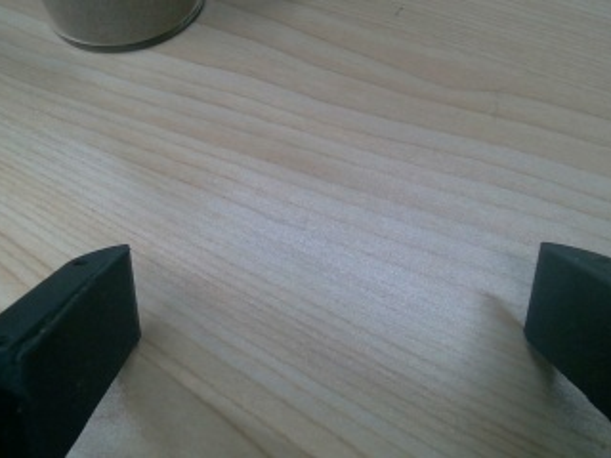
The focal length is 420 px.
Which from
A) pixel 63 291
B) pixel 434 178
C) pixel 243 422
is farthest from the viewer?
pixel 434 178

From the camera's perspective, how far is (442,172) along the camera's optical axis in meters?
0.170

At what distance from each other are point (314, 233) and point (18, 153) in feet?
0.428

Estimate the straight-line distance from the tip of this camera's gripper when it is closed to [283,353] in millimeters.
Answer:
40

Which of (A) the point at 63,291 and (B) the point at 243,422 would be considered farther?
(B) the point at 243,422

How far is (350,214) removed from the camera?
0.158 m

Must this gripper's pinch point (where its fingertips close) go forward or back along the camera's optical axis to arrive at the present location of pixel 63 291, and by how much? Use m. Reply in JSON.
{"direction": "back", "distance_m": 0.029}

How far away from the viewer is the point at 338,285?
144mm

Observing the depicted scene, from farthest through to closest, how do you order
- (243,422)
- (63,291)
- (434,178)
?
(434,178), (243,422), (63,291)

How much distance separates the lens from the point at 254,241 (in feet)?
0.497

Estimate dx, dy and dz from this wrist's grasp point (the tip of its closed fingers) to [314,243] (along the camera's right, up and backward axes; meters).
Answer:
(-0.002, 0.001, -0.039)

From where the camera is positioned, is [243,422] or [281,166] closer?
[243,422]

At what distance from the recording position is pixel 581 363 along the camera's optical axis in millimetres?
87

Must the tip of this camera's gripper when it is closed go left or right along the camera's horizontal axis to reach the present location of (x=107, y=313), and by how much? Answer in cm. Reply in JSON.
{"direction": "left", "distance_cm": 5.1}

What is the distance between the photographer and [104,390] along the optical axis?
9.4 cm

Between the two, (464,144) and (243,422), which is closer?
(243,422)

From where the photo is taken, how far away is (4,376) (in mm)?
66

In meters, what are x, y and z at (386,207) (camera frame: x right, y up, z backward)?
(0.031, 0.008, -0.161)

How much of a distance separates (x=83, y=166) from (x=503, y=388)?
6.84 inches

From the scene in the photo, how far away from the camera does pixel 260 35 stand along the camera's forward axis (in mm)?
212

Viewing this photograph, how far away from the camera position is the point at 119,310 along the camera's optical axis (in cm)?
10.4

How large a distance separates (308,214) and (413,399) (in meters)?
0.073

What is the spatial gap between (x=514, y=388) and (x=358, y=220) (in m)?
0.074

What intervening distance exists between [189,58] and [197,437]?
169 mm

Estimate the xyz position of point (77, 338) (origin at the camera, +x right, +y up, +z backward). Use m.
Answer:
(-0.047, -0.023, -0.084)

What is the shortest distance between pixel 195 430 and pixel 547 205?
0.149m

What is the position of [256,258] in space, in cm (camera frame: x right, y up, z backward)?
(-1.7, -1.1, -14.8)
